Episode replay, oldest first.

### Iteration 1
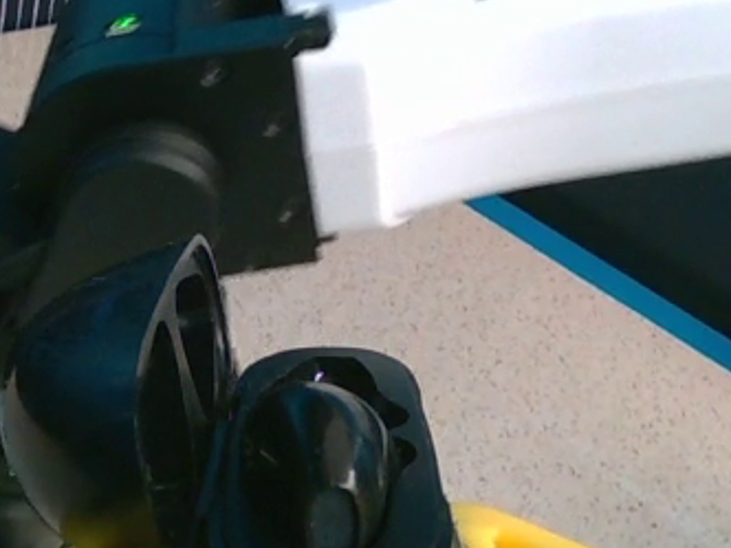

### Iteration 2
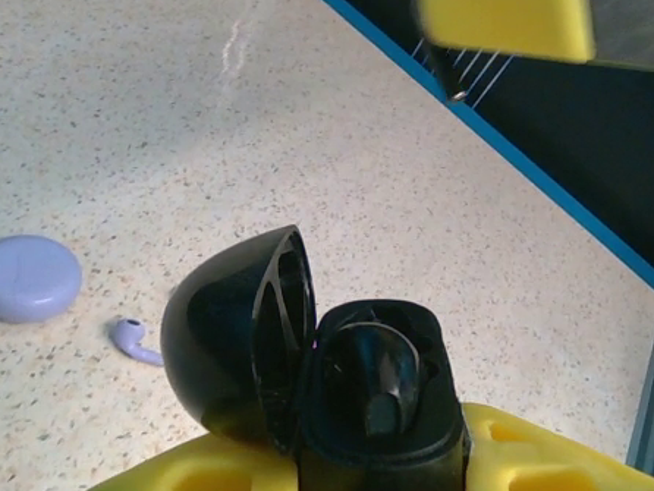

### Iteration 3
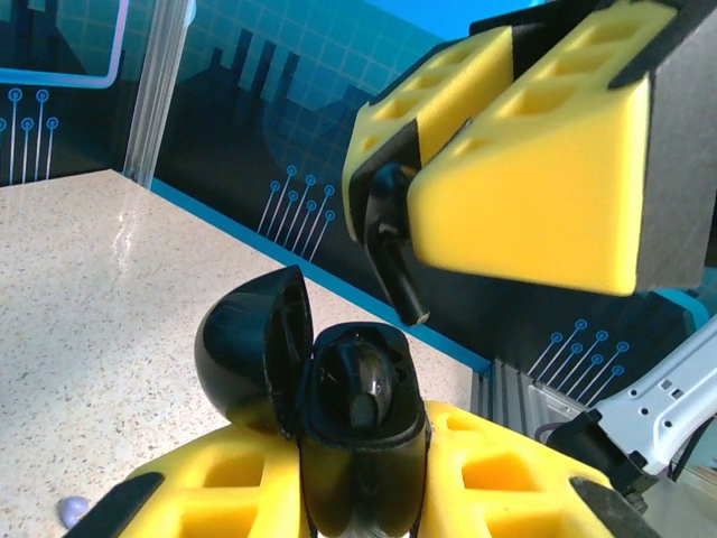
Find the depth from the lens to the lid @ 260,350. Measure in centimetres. ~6.3 centimetres
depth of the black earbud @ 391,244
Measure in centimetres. ~8.4 centimetres
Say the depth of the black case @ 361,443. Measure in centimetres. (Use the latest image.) ~6.2 centimetres
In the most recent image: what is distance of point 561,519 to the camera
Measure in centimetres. ~5.5 centimetres
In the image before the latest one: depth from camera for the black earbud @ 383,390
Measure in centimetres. ~6.5 centimetres
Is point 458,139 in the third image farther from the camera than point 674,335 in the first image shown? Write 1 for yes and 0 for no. 0
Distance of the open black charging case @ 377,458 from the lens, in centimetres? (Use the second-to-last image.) ~6.2 centimetres
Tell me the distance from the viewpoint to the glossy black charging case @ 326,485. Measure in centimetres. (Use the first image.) ~6.5 centimetres
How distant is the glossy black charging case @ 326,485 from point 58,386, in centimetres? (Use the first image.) ~2.2 centimetres
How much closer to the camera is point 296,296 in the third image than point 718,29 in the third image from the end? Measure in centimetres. 9.9 centimetres
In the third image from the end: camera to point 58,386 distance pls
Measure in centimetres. ~6.6 centimetres
